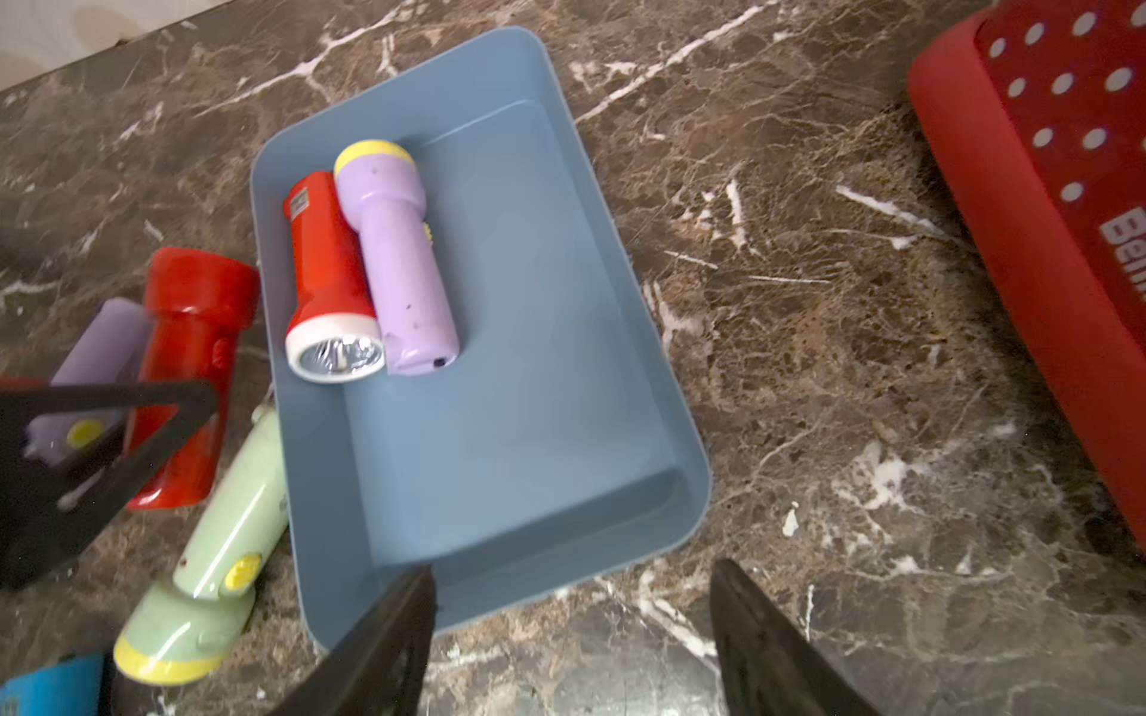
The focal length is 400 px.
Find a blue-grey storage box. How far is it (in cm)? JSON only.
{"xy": [519, 468], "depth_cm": 21.3}
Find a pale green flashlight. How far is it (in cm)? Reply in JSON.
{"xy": [181, 632], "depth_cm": 18.4}
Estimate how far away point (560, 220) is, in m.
0.241
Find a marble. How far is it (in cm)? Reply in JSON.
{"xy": [913, 511], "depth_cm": 18.1}
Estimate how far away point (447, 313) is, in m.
0.212
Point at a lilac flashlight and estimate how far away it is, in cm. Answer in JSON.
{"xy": [376, 172], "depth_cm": 21.6}
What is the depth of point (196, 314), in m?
0.209
